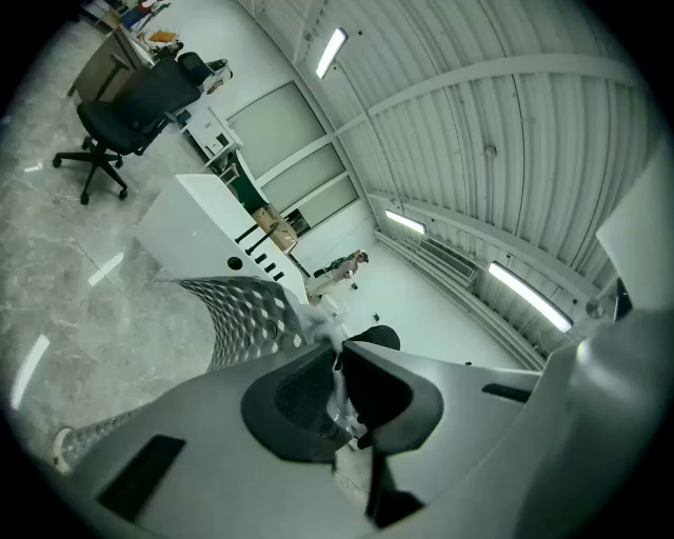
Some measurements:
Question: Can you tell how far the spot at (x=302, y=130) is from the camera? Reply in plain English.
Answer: Its depth is about 2.96 m.

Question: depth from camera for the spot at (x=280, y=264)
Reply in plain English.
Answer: Maybe 1.57 m.

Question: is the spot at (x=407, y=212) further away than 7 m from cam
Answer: no

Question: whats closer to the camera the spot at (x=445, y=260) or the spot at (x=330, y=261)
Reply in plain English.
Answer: That would be the spot at (x=445, y=260).

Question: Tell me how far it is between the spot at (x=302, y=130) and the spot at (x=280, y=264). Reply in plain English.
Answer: Somewhere around 3.46 m.

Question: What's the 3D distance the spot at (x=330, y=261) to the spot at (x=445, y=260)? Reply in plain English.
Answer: Somewhere around 3.20 m.

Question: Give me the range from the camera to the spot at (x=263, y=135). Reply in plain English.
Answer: Approximately 2.76 m.

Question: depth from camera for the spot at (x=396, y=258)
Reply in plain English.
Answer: The spot at (x=396, y=258) sits about 4.19 m away.

